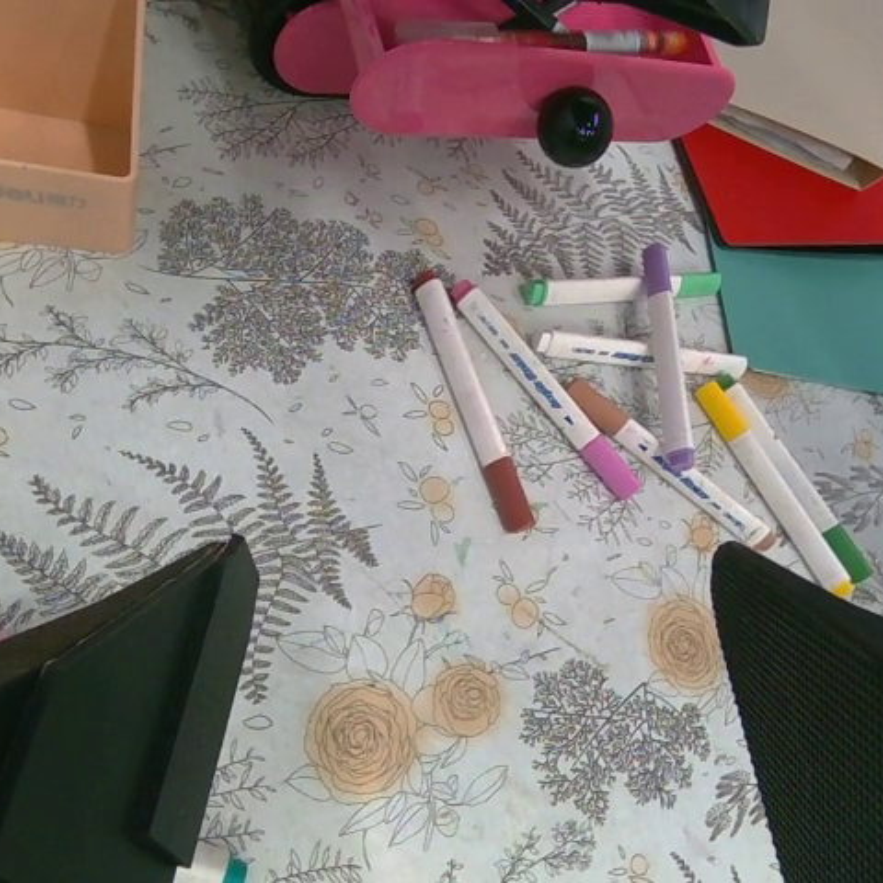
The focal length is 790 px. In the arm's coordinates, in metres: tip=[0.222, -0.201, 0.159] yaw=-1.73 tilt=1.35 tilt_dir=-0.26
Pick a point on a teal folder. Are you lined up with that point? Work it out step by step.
Teal folder: at (872, 322)
Going straight down, the gripper lands at: (303, 679)
Gap right in the picture ≈ 0.319 m
Gap up in the picture ≈ 0.234 m
Picture right, in the arm's axes = (cos(yaw), sin(yaw)) = (cos(-1.73), sin(-1.73)) = (-0.159, -0.987)
Picture up, in the arm's axes = (-sin(yaw), cos(yaw)) = (0.987, -0.159)
Move = gap right × picture right + gap up × picture up = 0.319 × (-0.159, -0.987) + 0.234 × (0.987, -0.159) = (0.180, -0.352) m
Target = tip + move = (0.222, -0.201) + (0.180, -0.352) = (0.402, -0.553) m
Distance to move = √(0.180² + (-0.352)²) = 0.395 m
Lined up (within 0.02 m)? 0.395 ≥ 0.02, so no
